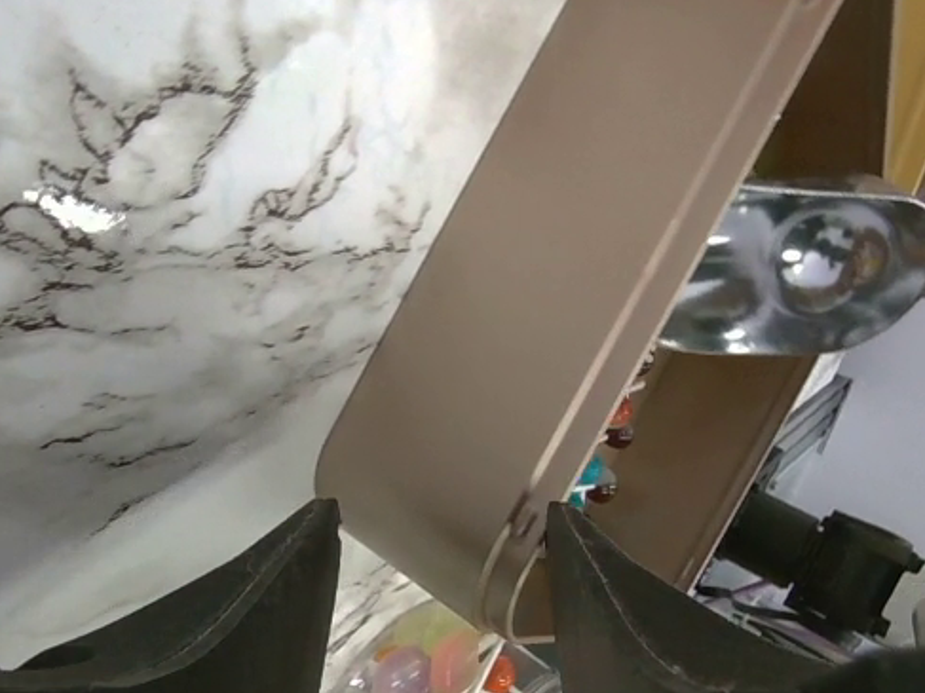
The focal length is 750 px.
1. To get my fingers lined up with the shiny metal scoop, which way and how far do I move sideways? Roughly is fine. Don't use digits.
Right by eleven centimetres
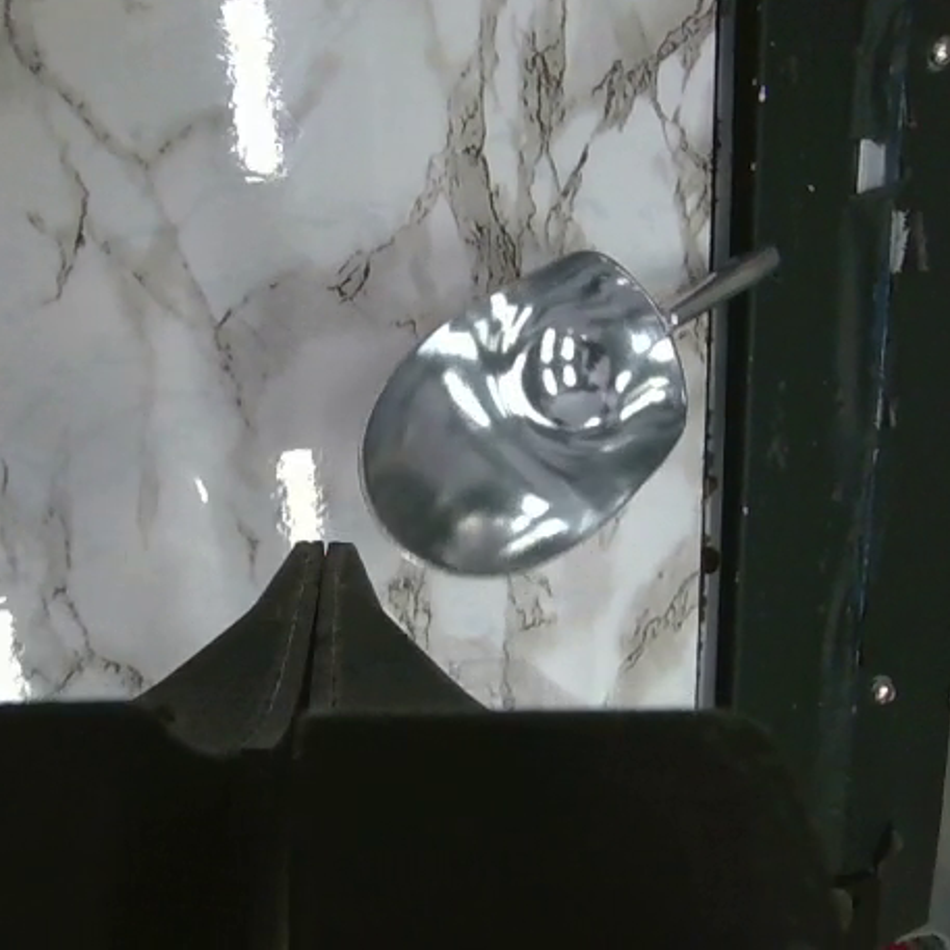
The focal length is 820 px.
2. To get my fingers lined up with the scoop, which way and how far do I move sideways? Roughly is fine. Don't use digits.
Right by five centimetres
